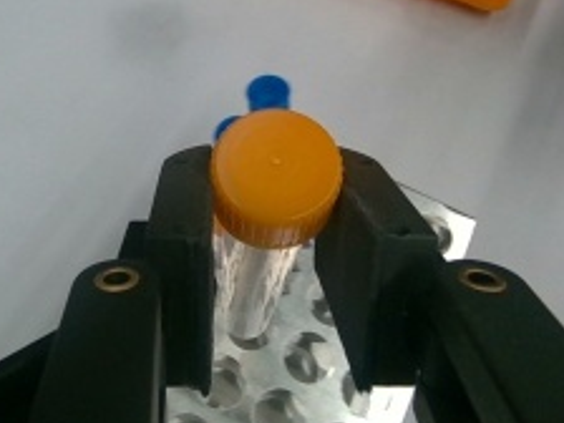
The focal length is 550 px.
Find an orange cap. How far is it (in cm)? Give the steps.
Location: (278, 162)
Edge pixels: (212, 178), (341, 178)
Apparent size = 341 - 212 = 129 px
True size: about 2.2 cm
Distance from the camera = focal length * true size / apparent size = 550 * 2.2 / 129 = 9.4 cm
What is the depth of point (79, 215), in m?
0.308
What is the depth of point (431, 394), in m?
0.072
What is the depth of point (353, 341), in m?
0.084
